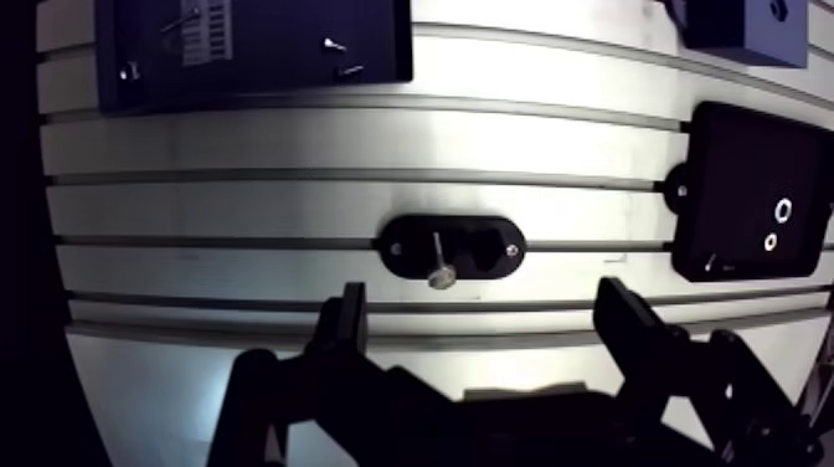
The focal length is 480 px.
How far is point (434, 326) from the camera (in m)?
0.360
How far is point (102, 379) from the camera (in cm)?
34.8
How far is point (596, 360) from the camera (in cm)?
36.6
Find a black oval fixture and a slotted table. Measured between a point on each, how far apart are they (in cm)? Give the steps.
Black oval fixture: at (453, 247), depth ≈ 32.2 cm
Slotted table: at (248, 138), depth ≈ 30.8 cm
Gap across the image ≈ 15.7 cm
Depth gap = 32.2 - 30.8 = 1.4 cm
Straight-line distance = sqrt(gap across the image^2 + depth gap^2) = sqrt(15.7^2 + 1.4^2) = 15.8 cm
